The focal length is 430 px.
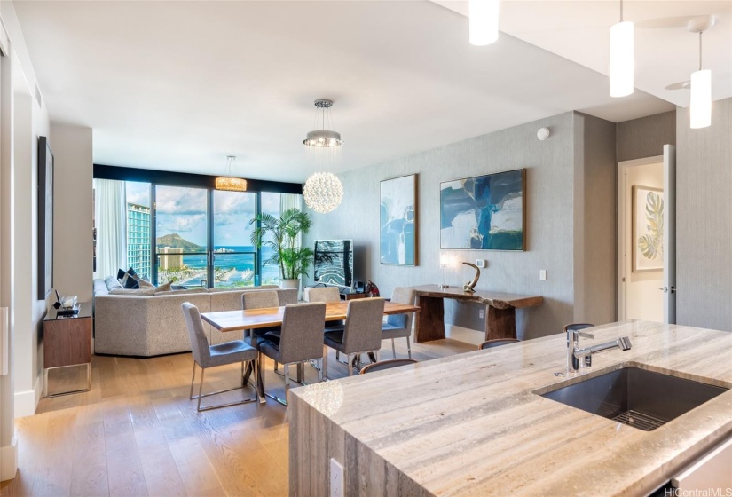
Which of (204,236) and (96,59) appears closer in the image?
(96,59)

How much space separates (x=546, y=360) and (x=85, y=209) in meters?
5.17

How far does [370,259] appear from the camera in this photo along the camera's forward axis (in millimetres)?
7652

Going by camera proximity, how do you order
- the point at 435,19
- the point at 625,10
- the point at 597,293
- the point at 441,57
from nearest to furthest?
1. the point at 625,10
2. the point at 435,19
3. the point at 441,57
4. the point at 597,293

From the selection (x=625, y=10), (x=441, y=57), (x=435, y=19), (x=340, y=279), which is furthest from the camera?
(x=340, y=279)

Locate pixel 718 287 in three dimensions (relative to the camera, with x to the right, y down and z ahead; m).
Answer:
(2.83, 0.32, 3.45)

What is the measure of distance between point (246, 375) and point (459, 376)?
9.24 feet

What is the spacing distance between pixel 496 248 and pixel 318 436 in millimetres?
4430

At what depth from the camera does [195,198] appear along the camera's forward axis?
29.2 ft

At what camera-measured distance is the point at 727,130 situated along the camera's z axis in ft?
11.1

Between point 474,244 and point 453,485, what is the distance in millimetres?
4870

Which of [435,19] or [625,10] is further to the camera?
[435,19]

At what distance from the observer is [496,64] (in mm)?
3301

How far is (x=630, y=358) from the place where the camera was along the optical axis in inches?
75.3

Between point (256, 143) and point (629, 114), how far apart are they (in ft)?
15.1

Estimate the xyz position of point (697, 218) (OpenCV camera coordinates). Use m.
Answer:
(2.77, -0.25, 3.58)

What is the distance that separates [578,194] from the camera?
180 inches

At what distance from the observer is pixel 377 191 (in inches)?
292

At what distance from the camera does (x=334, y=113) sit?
14.9 feet

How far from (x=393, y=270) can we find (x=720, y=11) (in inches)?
212

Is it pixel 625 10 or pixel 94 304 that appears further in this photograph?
pixel 94 304

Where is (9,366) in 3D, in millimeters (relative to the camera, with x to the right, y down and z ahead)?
(-1954, 644, 2350)

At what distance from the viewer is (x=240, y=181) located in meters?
6.80
